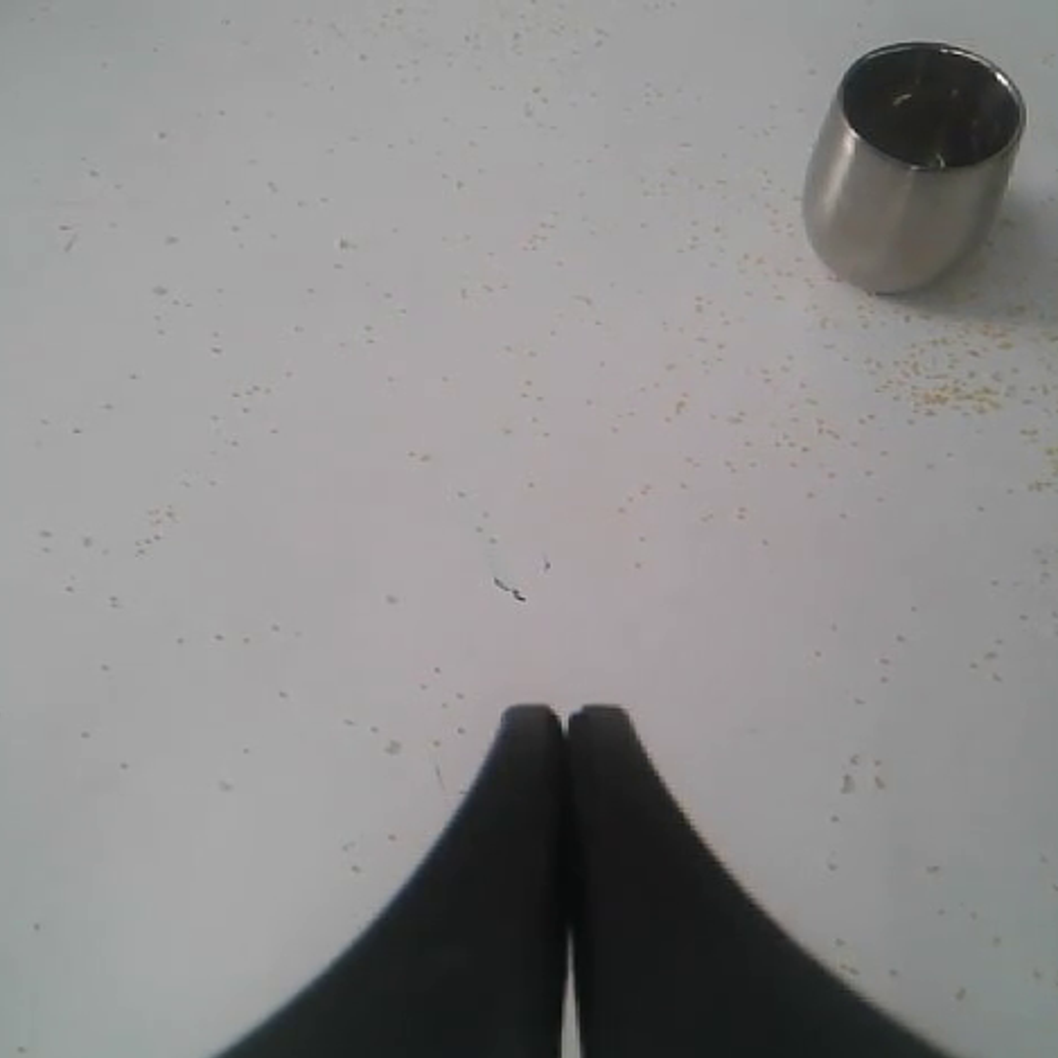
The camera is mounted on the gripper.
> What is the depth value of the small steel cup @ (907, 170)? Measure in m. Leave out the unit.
0.390
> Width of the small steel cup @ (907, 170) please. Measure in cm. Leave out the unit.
6.9
